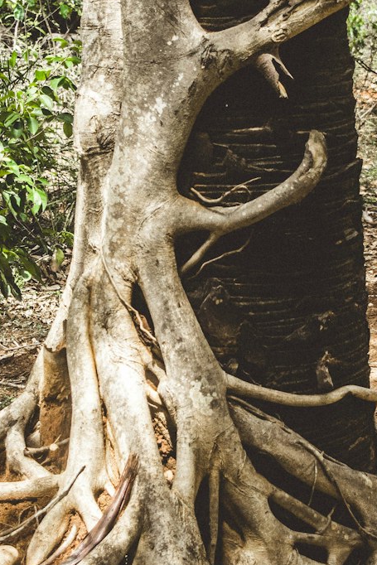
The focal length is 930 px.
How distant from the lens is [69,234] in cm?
772

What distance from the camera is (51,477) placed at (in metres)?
3.82

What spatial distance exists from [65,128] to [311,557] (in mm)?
3247

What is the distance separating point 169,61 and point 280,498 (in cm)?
160

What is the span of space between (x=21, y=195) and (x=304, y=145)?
2526 mm

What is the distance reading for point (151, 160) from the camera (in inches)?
130

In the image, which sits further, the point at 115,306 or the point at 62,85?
the point at 62,85

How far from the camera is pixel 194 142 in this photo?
3309 mm

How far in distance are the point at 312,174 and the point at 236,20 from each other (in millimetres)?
602

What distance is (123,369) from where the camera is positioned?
3453mm

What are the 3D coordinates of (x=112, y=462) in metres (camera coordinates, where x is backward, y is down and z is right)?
(-3.53, 0.68, -0.29)

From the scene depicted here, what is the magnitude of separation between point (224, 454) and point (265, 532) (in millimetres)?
317

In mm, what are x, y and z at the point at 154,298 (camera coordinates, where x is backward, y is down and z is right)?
(-3315, 57, -122)

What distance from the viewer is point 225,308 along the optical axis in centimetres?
337

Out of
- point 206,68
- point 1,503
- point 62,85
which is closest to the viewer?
point 206,68

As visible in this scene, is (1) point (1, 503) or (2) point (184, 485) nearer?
(2) point (184, 485)

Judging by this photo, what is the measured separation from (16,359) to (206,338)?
453 centimetres

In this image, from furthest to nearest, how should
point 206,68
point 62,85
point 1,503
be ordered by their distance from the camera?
point 62,85 > point 1,503 > point 206,68

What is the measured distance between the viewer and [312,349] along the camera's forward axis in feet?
11.5

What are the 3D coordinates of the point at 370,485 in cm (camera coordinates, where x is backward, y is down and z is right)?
(-352, 76, 68)

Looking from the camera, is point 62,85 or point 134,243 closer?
point 134,243

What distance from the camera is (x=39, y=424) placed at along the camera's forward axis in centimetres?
423

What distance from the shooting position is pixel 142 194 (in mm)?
3324
